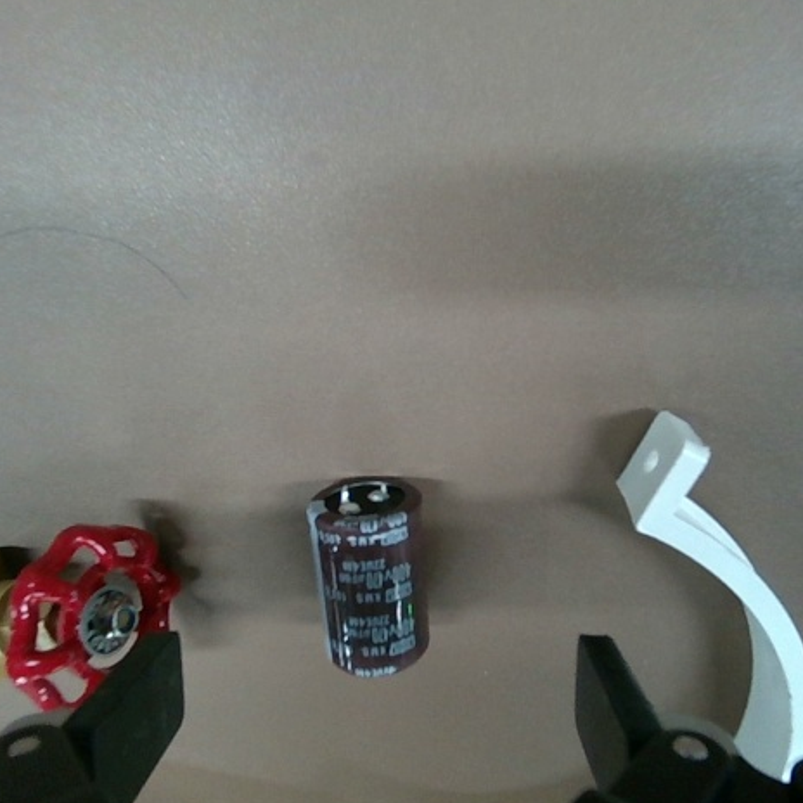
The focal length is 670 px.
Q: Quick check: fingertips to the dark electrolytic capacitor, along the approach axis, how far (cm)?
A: 0.6 cm
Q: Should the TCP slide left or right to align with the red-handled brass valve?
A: left
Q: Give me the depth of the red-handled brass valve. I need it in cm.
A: 16.3 cm
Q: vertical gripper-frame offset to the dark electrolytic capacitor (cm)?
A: 2.2 cm up
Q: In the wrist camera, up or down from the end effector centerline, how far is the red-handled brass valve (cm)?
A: 1.4 cm up
